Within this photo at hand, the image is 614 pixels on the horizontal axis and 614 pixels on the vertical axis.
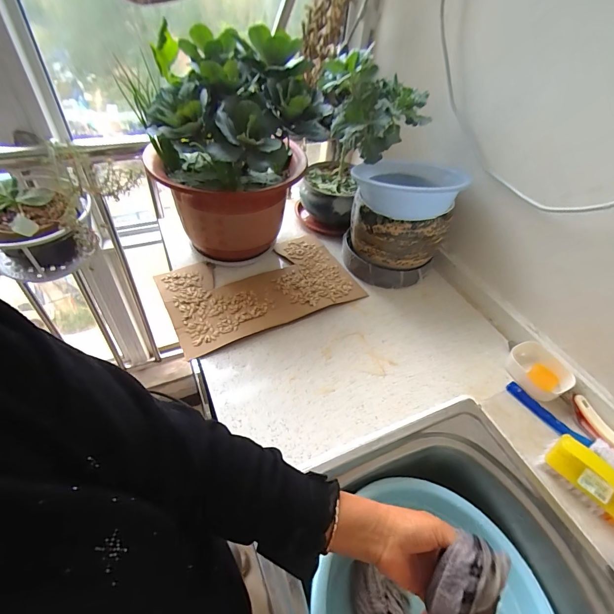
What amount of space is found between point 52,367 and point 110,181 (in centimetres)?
66.5

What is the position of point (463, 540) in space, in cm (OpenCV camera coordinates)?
(16.2, 24.2, 36.1)

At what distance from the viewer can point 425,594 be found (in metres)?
0.378

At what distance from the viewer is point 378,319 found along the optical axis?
74.1cm

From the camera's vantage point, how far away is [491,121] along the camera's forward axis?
68.3cm

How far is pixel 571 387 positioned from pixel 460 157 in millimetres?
497

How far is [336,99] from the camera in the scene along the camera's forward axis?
2.712ft

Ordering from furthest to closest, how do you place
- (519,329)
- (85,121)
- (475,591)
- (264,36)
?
(85,121) > (519,329) > (264,36) > (475,591)

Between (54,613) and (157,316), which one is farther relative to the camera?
(157,316)

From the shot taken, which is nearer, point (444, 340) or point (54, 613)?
point (54, 613)

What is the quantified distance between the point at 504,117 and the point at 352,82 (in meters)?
0.305

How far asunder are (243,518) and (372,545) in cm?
13.9

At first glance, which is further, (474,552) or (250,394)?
(250,394)

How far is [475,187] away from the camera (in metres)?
0.735

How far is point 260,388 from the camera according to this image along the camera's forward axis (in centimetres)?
60.9

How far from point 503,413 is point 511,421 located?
1.6cm

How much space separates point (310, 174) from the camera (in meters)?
0.918

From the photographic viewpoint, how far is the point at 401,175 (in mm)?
812

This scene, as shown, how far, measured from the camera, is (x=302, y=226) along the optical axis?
0.961 m

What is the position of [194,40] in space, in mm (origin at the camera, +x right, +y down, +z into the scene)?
(-209, -493, 646)

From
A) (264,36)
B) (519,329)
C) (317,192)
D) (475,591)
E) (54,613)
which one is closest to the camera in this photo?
(54,613)

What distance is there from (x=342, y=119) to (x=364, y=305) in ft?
1.290

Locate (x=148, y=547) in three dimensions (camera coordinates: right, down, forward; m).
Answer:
(-0.109, 0.166, 0.240)
